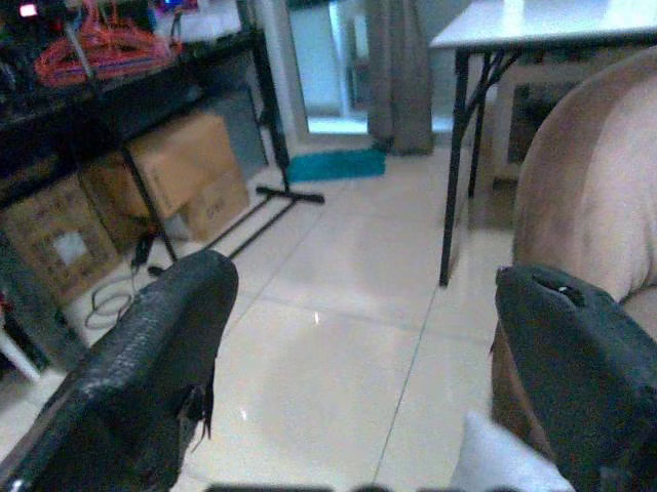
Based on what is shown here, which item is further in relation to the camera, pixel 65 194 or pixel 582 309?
pixel 65 194

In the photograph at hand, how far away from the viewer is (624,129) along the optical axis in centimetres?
59.1

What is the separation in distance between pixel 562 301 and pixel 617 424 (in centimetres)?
2.2

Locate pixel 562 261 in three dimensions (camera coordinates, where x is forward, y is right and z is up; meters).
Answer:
(0.560, 0.304, -0.022)

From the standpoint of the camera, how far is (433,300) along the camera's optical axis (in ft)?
3.98

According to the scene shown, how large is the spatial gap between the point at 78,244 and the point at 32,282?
0.39 m

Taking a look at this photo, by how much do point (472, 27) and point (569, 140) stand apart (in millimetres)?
551

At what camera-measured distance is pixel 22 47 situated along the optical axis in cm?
113.2

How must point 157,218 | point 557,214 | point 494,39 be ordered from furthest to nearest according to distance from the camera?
point 157,218
point 494,39
point 557,214

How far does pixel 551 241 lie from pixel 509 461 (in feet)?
0.94

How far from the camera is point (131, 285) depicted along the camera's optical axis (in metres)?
1.45

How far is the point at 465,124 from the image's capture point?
1.02 m

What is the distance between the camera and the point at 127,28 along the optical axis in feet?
3.74

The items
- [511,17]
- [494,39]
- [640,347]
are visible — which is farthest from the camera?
[511,17]

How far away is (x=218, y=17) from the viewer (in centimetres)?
146.8

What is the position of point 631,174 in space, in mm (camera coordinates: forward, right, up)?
(583, 415, 99)

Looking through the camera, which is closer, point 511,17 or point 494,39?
point 494,39

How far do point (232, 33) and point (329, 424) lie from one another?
1379 mm

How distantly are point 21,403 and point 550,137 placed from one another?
4.548 feet

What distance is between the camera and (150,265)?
148.2 centimetres

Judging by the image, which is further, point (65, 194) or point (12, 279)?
point (65, 194)

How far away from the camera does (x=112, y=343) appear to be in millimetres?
64

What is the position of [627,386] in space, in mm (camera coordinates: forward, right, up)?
(63, 44, -21)
